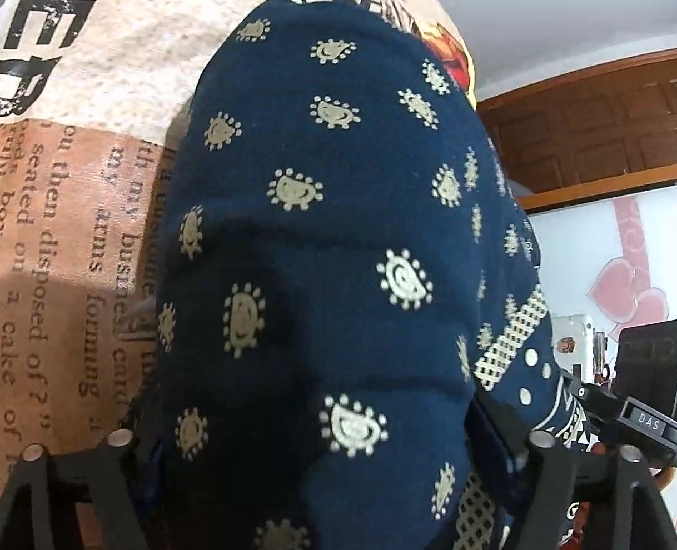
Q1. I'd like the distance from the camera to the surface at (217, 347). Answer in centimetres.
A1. 6.8 cm

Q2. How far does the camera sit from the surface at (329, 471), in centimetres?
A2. 5.7 cm

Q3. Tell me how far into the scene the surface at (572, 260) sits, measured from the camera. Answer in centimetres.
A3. 103.8 cm

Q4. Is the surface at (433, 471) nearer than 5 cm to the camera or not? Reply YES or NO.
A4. NO

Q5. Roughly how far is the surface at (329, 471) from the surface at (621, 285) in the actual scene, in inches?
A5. 51.2 in

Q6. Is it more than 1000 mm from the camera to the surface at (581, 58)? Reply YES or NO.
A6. YES

